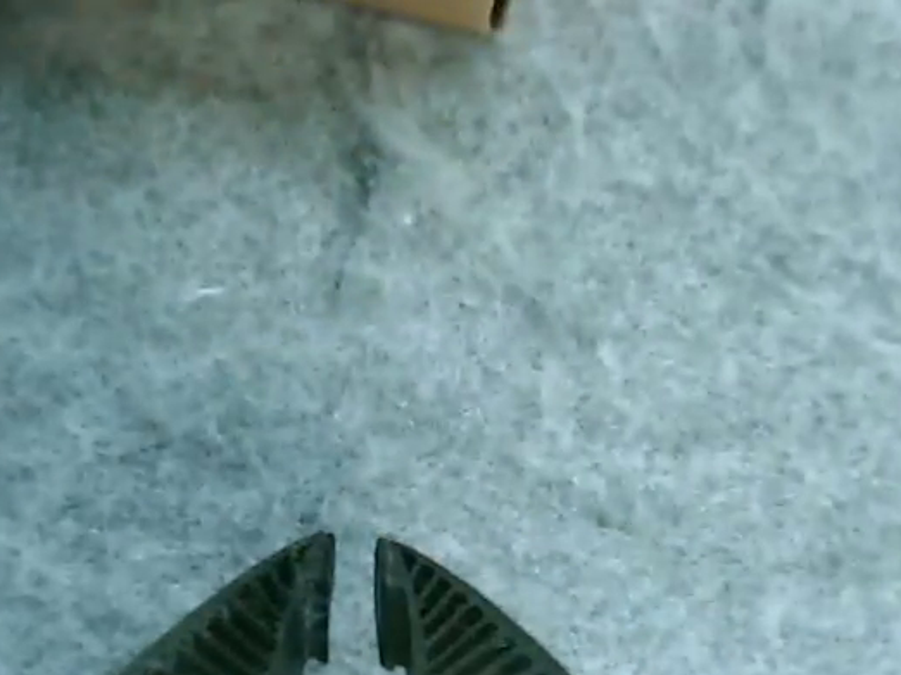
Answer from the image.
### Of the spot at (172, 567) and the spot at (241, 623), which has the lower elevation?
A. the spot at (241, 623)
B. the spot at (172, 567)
B. the spot at (172, 567)

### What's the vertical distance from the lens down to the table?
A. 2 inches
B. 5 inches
B. 5 inches

